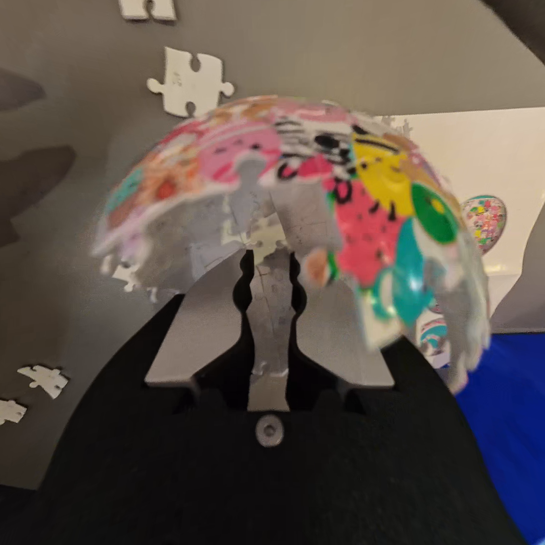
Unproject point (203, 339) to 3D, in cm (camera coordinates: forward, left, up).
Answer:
(7.4, 2.2, -2.2)

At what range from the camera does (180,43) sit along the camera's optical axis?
0.112 meters

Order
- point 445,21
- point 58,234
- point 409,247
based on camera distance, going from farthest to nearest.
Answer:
point 58,234
point 445,21
point 409,247

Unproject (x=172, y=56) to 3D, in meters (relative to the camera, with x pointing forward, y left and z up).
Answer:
(0.113, 0.049, 0.106)

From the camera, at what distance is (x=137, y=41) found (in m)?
0.111

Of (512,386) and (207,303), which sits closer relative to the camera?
(207,303)

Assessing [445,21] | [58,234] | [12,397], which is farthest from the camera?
[12,397]

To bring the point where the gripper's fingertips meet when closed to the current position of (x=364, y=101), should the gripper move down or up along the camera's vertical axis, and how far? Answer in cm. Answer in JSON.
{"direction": "up", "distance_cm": 8.4}

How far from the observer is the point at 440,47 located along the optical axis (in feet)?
0.386

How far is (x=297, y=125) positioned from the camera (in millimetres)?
42

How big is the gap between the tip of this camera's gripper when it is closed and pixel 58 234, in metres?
0.142

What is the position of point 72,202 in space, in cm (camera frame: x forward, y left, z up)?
(14.2, 12.5, 4.4)

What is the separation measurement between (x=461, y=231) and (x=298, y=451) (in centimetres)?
5.4

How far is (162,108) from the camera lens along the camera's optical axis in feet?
0.406

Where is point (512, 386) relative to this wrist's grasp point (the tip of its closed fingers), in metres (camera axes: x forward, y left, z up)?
(0.032, -0.185, -0.097)

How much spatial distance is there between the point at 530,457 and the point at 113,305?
1.059 feet

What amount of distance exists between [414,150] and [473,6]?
13.9 centimetres

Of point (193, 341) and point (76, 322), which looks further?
point (76, 322)

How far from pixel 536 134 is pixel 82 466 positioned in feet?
0.817

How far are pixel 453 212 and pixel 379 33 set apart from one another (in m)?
0.129

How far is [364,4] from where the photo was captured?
109mm

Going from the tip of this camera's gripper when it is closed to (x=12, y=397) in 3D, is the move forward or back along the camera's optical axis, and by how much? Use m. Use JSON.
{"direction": "forward", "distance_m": 0.071}

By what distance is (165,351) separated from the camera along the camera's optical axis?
0.070 m

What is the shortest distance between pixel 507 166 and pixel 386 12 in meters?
0.115

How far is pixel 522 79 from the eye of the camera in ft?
0.410

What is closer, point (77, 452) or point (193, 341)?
point (77, 452)

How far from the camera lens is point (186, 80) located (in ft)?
0.385
